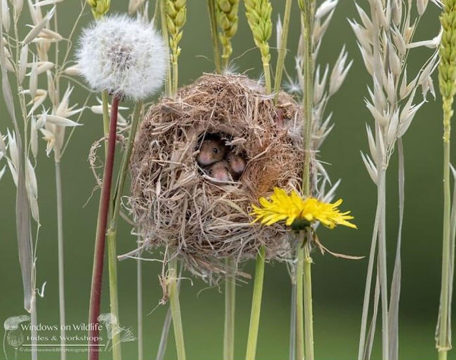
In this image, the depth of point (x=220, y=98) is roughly 504mm.
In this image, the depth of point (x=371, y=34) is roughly 499mm.
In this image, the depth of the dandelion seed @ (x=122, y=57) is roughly 482mm.
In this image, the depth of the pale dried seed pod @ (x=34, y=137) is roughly 530mm.
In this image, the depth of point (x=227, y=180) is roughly 499mm.
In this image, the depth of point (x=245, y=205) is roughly 496mm.
